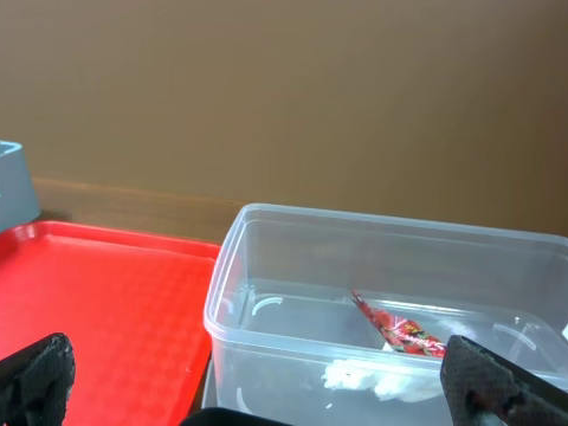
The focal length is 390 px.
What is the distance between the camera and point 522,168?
57.9cm

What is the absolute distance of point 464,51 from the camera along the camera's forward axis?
52.0cm

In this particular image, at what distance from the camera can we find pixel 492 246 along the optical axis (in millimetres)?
383

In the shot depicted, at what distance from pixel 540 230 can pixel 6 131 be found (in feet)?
2.90

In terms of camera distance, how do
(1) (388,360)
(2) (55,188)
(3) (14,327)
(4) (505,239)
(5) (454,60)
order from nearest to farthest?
(1) (388,360)
(3) (14,327)
(4) (505,239)
(5) (454,60)
(2) (55,188)

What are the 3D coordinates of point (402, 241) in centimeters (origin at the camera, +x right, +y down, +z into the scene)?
(11.6, 2.8, 38.5)

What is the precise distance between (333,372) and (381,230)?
16.3 centimetres

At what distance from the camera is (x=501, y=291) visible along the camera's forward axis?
402 mm

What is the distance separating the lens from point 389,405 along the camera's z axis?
0.30m

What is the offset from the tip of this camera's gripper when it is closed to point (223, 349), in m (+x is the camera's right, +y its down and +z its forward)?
(-0.033, 0.053, 0.150)

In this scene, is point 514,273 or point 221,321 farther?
point 514,273

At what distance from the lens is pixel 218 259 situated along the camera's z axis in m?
0.29

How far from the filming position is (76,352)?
1.026 feet

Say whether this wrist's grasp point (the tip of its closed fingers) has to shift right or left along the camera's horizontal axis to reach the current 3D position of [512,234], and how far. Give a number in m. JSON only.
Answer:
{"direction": "right", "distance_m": 0.226}

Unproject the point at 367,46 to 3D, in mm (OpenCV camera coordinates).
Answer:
(112, -225, 526)

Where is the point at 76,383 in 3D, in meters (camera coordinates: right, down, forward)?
(-0.162, 0.133, 0.286)

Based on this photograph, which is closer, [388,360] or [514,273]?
[388,360]

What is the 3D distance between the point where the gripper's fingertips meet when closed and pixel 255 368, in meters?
0.18

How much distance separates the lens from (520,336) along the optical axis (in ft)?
1.30

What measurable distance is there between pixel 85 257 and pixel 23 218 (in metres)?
0.13

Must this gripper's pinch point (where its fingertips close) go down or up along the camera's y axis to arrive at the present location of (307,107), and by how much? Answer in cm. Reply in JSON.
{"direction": "up", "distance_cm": 19.0}

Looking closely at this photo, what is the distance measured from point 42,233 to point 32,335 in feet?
0.61

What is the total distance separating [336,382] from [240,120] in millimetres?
413

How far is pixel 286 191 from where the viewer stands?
0.62m

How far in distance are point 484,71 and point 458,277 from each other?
30.0cm

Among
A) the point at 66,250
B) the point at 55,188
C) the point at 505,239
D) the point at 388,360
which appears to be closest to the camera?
the point at 388,360

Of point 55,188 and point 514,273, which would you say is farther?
point 55,188
